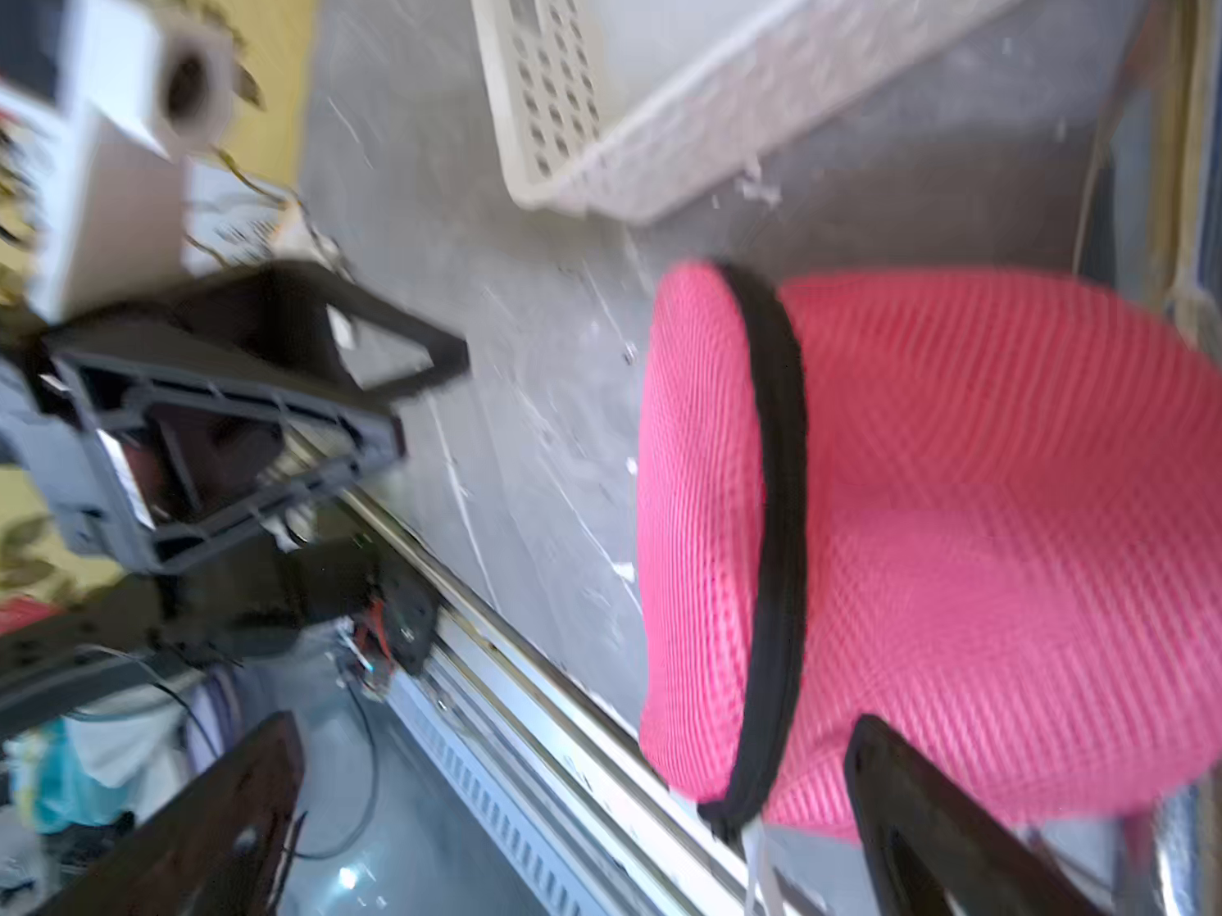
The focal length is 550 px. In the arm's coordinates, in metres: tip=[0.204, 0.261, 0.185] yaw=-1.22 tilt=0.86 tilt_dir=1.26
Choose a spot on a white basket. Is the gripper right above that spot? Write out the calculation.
White basket: pixel (670, 50)
Spot straight below the gripper: (723, 650)
Offset right in the image ≈ -0.090 m
Offset up in the image ≈ 0.240 m
Image right, in the arm's axes = (cos(yaw), sin(yaw)) = (cos(-1.22), sin(-1.22)) = (0.344, -0.939)
Image up, in the arm's axes = (-sin(yaw), cos(yaw)) = (0.939, 0.344)
Move = offset right * image right + offset up * image up = -0.090 * (0.344, -0.939) + 0.240 * (0.939, 0.344) = (0.194, 0.167) m
Target = tip + move = (0.204, 0.261) + (0.194, 0.167) = (0.398, 0.428) m
Length of the move = sqrt(0.194^2 + 0.167^2) = 0.256 m
Lined up (within 0.02 m)? 0.256 >= 0.02, so no
